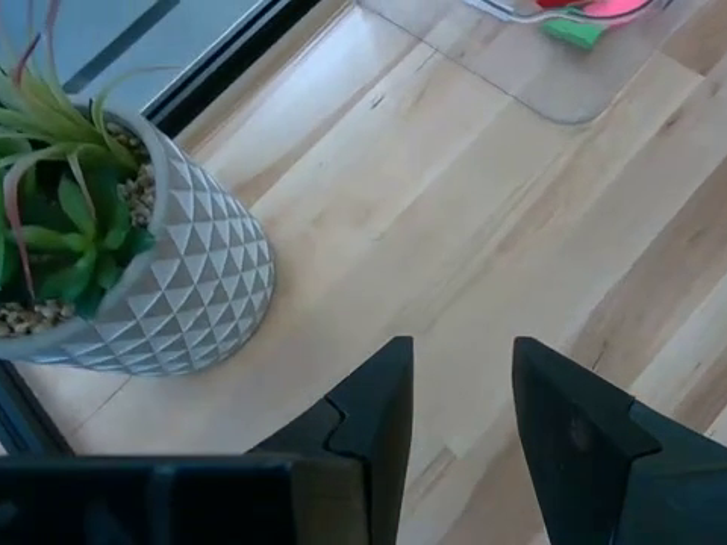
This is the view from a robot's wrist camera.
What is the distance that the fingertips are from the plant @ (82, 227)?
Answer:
18.4 cm
